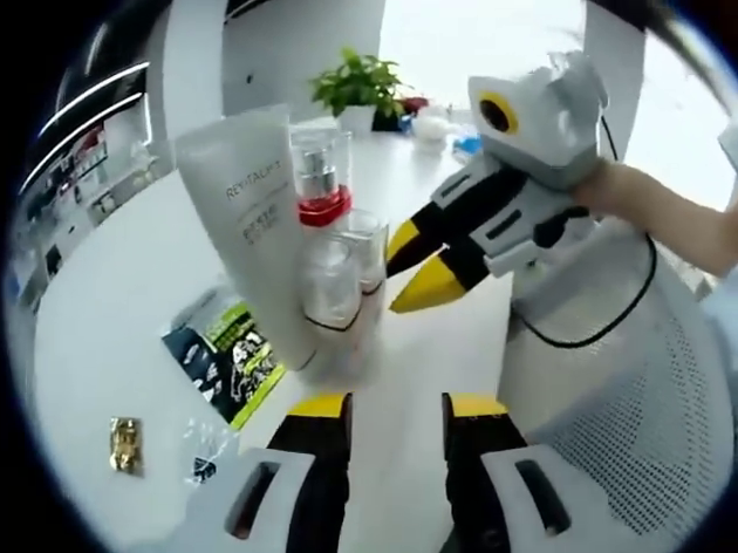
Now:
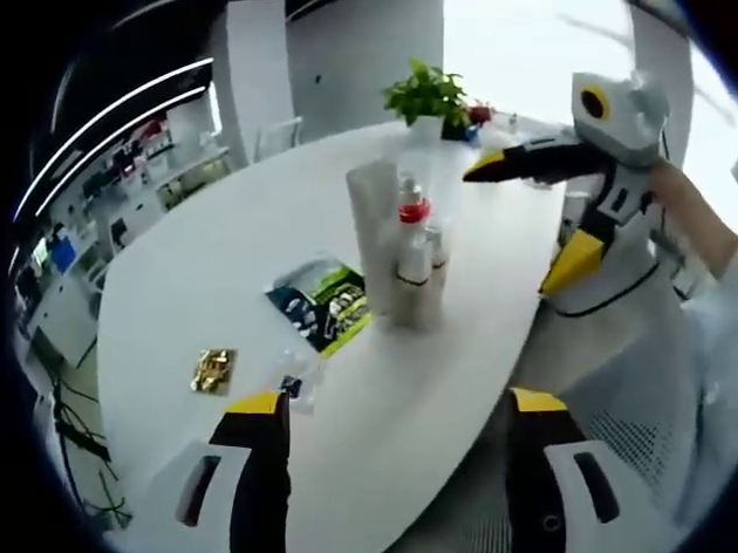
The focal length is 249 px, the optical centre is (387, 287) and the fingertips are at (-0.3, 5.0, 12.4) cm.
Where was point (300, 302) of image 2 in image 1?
[200, 349]
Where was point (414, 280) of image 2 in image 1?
[328, 324]
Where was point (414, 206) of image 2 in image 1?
[323, 199]
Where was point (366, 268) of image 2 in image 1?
[254, 311]
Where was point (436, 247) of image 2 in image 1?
[364, 264]
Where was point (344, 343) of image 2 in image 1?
[258, 406]
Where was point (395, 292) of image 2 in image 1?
[307, 336]
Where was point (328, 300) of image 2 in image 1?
[231, 345]
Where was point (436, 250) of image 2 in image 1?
[365, 268]
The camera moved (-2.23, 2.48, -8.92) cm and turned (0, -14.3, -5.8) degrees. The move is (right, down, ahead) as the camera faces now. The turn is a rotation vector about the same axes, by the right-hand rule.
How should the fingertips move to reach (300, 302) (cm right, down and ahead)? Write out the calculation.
Match in image 1: (200, 349)
Lens distortion: too large to triangulate
Depth ~ 32.0 cm
Right of the camera ~ -11.7 cm
Down from the camera ~ 2.0 cm
Offset = (right, down, depth) - fingertips = (-11.7, 2.0, 32.0) - (-0.3, 5.0, 12.4) = (-11.4, -3.0, 19.6) cm
Is that point where the fingertips would close? no
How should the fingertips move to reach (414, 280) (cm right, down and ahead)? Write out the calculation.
Match in image 1: (328, 324)
Lens distortion: small
With the camera's turn undone = (328, 324) rotated by (0, 14.3, 5.8) degrees = (388, 320)
Parallax in y = 320 - 280 = 40 px
Pixels from centre = 320 - 287 = 33 px
Depth = (focal length * move down - pixels from centre * move ahead) / parallax = (249 * 2.48 - 33 * (-8.92)) / 40 = (617.52 - (-294.36)) / 40 = 911.88 / 40 = 22.8 cm
Right of the camera = (x - centre x) * depth / focal length = (414 - 387) * 22.8 / 249 = 2.5 cm
Down from the camera = (y - centre y) * depth / focal length = (280 - 287) * 22.8 / 249 = -0.6 cm
Offset = (right, down, depth) - fingertips = (2.5, -0.6, 22.8) - (-0.3, 5.0, 12.4) = (2.8, -5.6, 10.4) cm
Is that point where the fingertips would close? no
